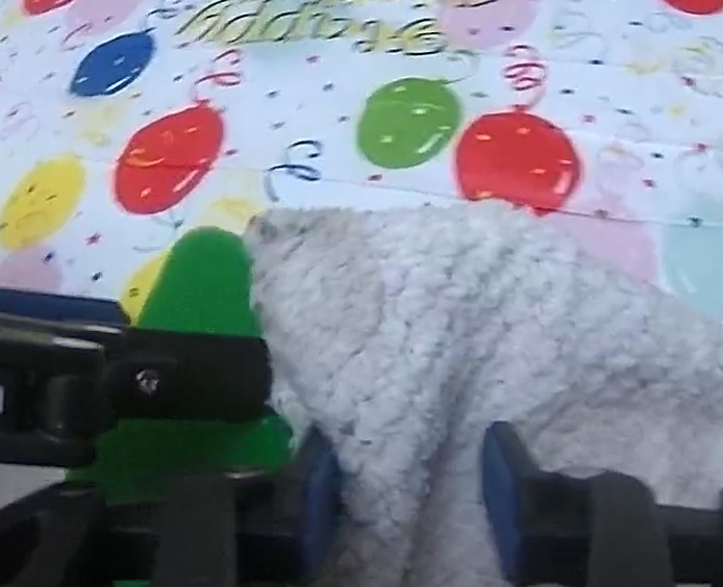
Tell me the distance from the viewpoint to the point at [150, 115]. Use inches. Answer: 11.8
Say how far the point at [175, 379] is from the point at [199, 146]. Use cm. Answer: 15.2
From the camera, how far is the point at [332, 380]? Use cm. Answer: 13.7
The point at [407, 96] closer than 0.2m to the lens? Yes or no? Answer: No.
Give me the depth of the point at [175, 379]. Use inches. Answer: 5.9
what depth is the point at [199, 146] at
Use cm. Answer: 28.2
